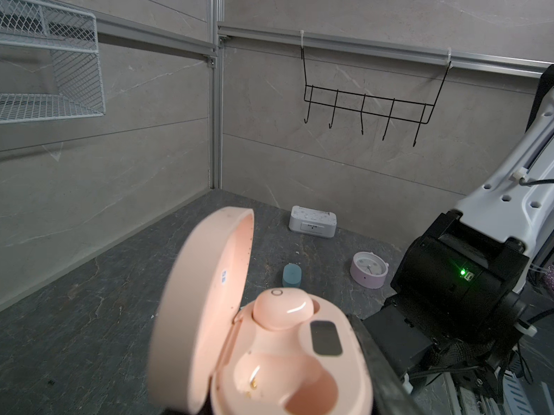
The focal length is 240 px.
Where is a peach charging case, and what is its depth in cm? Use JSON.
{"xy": [281, 372], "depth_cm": 6.4}
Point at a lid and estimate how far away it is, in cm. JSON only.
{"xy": [199, 305], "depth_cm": 5.6}
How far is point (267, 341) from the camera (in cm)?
7.2
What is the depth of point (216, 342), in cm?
6.6
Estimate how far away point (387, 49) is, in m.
0.596
